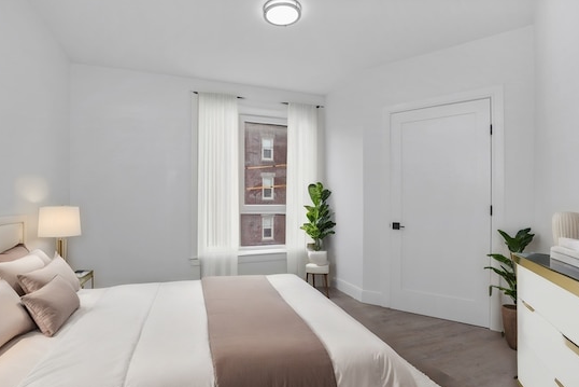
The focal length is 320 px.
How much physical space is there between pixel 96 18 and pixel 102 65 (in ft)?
3.24

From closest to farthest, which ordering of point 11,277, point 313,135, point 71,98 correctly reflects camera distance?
point 11,277, point 71,98, point 313,135

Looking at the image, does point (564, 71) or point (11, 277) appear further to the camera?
point (564, 71)

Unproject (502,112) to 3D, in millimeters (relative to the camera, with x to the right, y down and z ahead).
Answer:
(1993, -757, 3137)

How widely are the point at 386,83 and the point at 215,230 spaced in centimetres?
273

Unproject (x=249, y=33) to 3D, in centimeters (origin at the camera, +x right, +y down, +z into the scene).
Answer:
(-39, -149, 305)

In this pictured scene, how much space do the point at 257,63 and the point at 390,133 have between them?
5.63ft

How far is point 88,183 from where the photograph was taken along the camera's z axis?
11.8 ft

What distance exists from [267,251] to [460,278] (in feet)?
7.65

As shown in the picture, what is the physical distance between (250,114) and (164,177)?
146cm

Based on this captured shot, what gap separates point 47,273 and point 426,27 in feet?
11.7

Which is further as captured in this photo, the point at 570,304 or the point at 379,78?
the point at 379,78

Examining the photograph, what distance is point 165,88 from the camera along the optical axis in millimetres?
3938

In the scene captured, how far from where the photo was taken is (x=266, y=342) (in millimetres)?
1472

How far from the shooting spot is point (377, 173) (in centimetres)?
388

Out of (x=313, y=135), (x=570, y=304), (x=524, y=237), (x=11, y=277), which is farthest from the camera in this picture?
(x=313, y=135)

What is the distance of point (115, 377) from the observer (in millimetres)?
1219

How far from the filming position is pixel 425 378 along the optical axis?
7.39 ft

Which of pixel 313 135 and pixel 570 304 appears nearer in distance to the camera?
pixel 570 304

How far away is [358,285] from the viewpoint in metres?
4.06

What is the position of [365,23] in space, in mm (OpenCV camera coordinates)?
(668, -1509, 2931)

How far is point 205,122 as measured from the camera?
4.08 m

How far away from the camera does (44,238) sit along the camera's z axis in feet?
9.48
